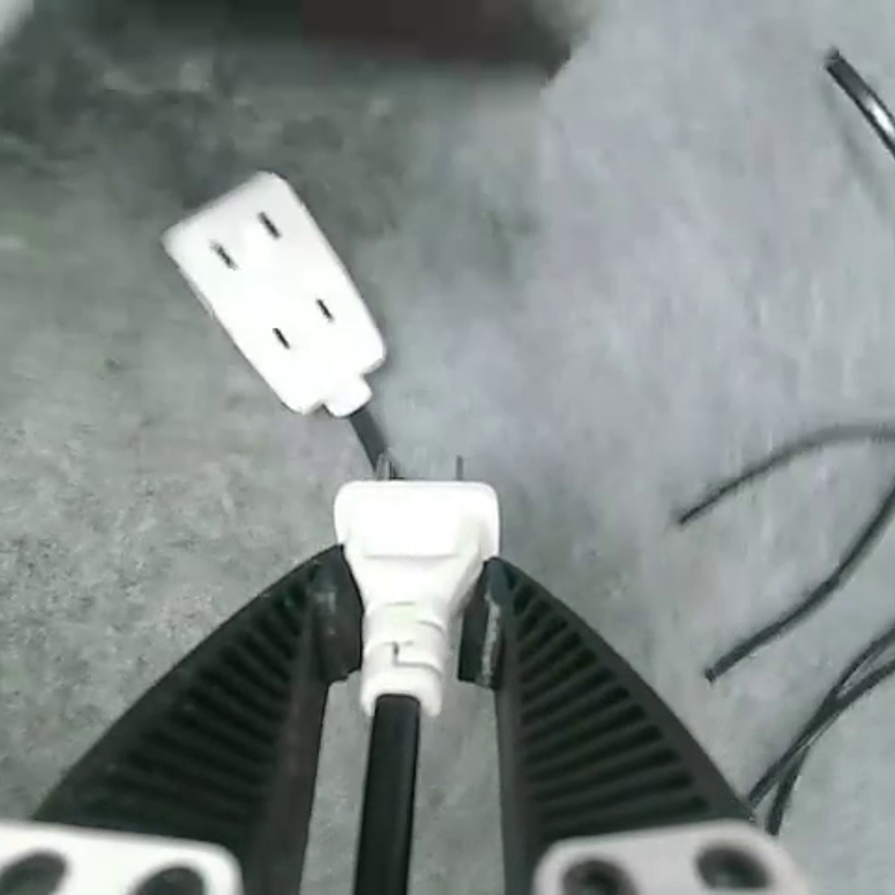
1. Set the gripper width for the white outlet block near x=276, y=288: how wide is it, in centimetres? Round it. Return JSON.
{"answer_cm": 3}
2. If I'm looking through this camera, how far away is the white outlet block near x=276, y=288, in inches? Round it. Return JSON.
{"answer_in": 8}
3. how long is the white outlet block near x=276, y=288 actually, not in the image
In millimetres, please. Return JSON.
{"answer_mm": 59}
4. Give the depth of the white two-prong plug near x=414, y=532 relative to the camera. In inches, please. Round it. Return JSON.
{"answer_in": 5}
